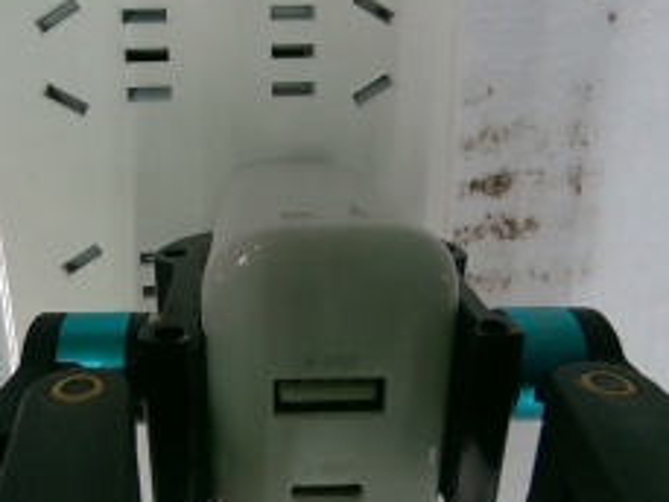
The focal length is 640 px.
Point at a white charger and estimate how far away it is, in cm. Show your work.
Pixel: (331, 421)
Opposite edges: (208, 377), (448, 377)
Apparent size = 448 - 208 = 240 px
True size: about 3.1 cm
Distance = focal length * true size / apparent size = 640 * 3.1 / 240 = 8.3 cm
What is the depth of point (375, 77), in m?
0.113
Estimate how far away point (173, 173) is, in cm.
11.4
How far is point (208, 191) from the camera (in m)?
0.115
